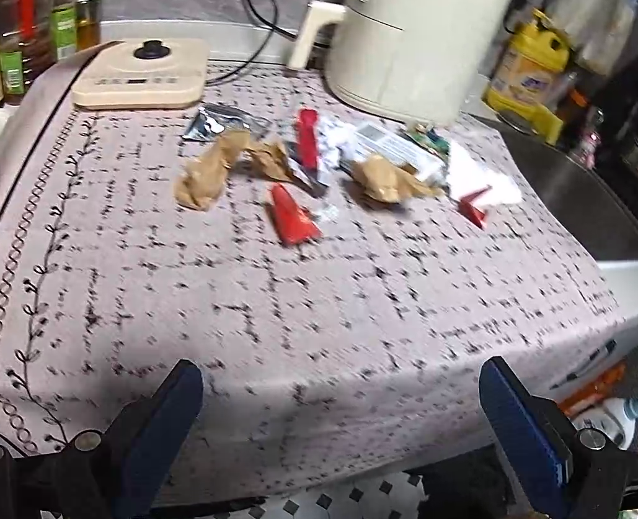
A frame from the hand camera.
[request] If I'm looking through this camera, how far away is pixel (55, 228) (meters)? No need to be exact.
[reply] I'd say 0.25 m.
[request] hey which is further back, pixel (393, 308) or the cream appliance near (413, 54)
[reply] That's the cream appliance near (413, 54).
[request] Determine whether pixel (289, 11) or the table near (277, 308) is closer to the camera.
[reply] The nearer one is the table near (277, 308).
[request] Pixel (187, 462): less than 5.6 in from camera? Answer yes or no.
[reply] no
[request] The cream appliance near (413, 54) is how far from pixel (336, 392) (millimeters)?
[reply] Somewhere around 407 mm.
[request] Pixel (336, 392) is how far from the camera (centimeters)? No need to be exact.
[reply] 24 cm from the camera.
